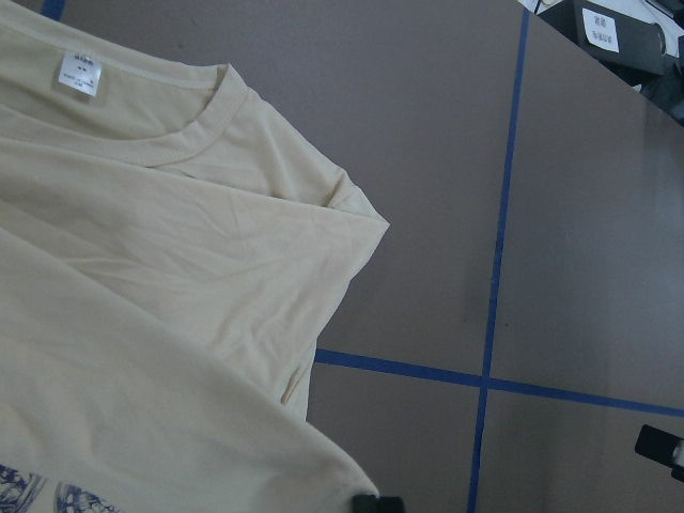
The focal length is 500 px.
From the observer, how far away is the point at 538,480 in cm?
48.7

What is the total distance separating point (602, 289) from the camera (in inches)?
22.60

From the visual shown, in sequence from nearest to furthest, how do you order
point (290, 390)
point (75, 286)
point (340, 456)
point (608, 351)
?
point (340, 456)
point (75, 286)
point (290, 390)
point (608, 351)

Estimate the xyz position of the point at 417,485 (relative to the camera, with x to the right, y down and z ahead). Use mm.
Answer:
(61, 185, 407)

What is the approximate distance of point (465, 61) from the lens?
481mm

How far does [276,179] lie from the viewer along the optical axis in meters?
0.358

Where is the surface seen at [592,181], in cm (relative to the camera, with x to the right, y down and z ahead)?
(29.3, -9.2, 58.2)

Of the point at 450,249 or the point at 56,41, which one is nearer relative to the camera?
the point at 56,41

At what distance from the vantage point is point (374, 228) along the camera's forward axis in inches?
14.99

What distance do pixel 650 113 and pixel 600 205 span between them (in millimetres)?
195

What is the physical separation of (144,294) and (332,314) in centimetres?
13.7

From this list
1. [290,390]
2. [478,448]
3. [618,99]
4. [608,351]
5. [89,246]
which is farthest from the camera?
[618,99]

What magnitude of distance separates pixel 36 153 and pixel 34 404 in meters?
0.138

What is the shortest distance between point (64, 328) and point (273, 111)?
0.669 feet

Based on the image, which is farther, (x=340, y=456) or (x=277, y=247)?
(x=277, y=247)

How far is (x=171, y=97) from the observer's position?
32.5 centimetres

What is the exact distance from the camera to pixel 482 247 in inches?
18.60

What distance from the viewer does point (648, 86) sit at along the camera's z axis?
2.559 feet

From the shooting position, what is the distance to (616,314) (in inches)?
23.08

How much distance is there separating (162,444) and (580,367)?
46.5 centimetres

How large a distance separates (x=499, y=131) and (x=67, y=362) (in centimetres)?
43.0

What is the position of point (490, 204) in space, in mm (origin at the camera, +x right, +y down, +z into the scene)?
(143, -53, 483)

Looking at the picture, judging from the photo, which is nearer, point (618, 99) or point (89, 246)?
point (89, 246)
